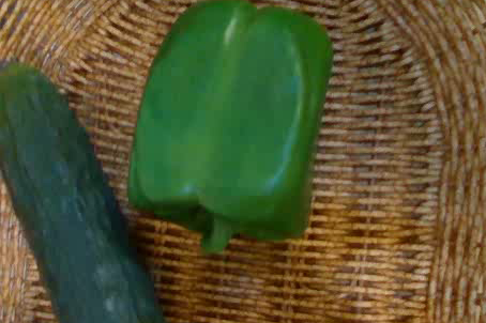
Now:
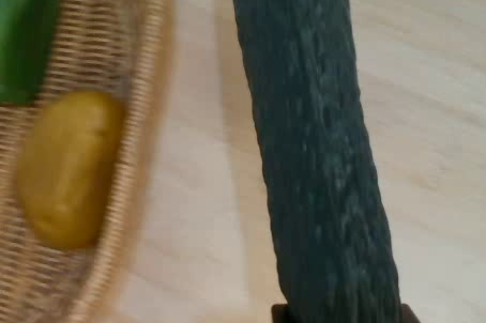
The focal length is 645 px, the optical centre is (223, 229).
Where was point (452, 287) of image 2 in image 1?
out of view
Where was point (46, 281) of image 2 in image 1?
out of view
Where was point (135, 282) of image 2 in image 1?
out of view
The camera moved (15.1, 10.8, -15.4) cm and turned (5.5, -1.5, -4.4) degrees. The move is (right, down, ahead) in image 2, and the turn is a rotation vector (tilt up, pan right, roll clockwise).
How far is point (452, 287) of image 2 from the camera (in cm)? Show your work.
Same point in image 1: out of view, so can't triangulate
Depth ~ 34.9 cm
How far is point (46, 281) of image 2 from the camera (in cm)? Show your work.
Same point in image 1: out of view, so can't triangulate
Depth ~ 40.1 cm
